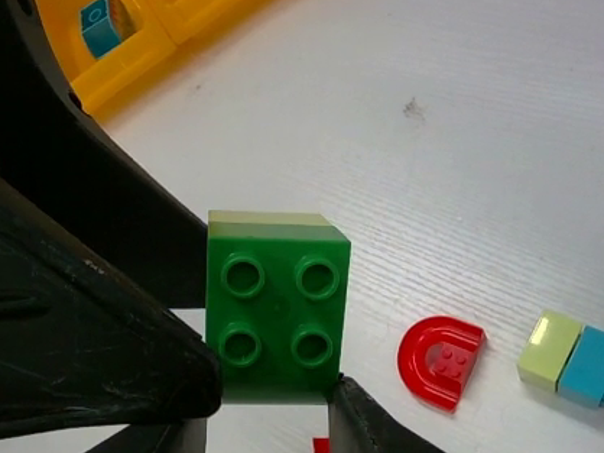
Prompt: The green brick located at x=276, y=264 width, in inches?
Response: 1.2 inches

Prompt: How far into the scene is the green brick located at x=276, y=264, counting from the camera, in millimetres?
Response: 123 millimetres

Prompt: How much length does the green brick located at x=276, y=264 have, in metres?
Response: 0.046 metres

